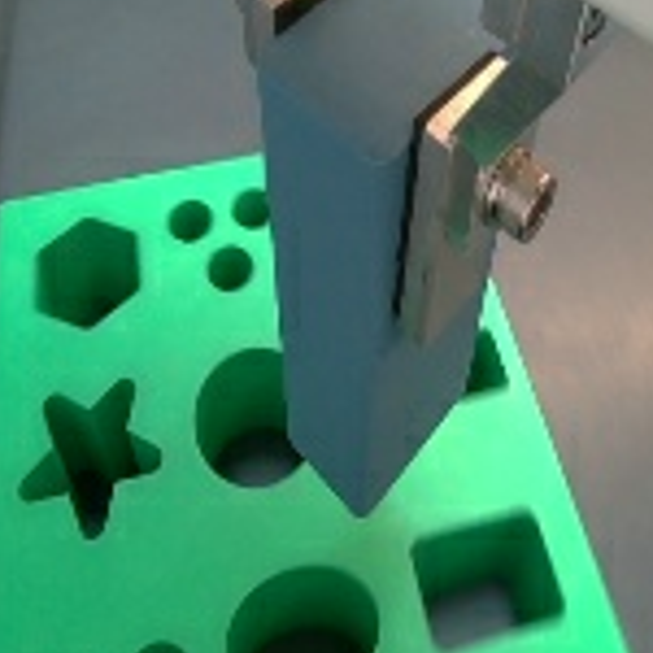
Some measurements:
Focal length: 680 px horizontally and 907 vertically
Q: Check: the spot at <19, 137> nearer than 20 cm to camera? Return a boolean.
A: false
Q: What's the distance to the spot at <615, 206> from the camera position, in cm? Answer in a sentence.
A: The depth of the spot at <615, 206> is 42.2 cm.
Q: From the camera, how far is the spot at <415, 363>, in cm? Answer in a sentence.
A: The spot at <415, 363> sits 16.2 cm from the camera.
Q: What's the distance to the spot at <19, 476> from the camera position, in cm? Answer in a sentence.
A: The camera sees the spot at <19, 476> at a depth of 26.7 cm.
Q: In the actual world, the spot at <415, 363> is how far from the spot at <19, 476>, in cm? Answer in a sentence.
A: In the real scene, the spot at <415, 363> and the spot at <19, 476> are separated by 18.2 cm, point to point.
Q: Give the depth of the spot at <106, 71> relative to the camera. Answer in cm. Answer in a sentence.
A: The camera is separated from the spot at <106, 71> by 46.9 cm.
